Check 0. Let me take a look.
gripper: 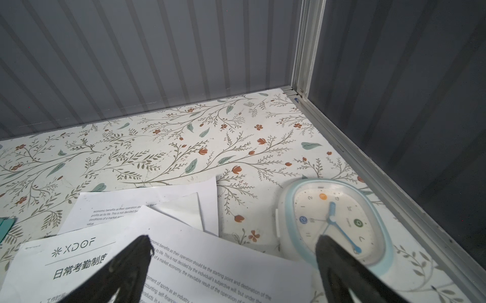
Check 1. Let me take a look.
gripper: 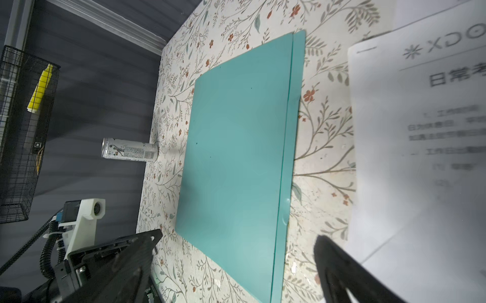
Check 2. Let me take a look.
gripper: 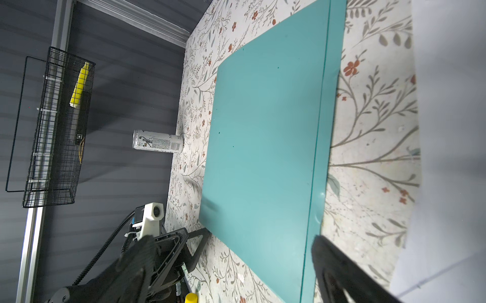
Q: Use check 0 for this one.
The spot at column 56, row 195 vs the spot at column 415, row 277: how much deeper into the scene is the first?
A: 11.0 cm.
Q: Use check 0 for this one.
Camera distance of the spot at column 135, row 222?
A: 22.0 cm.
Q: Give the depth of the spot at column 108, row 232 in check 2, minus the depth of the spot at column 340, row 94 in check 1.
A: 46.2 cm.
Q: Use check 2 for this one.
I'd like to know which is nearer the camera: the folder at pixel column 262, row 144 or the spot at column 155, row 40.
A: The folder at pixel column 262, row 144.
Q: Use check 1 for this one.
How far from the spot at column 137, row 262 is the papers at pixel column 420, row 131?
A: 19.0 cm.
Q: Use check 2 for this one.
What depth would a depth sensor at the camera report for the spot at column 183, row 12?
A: 60.8 cm.
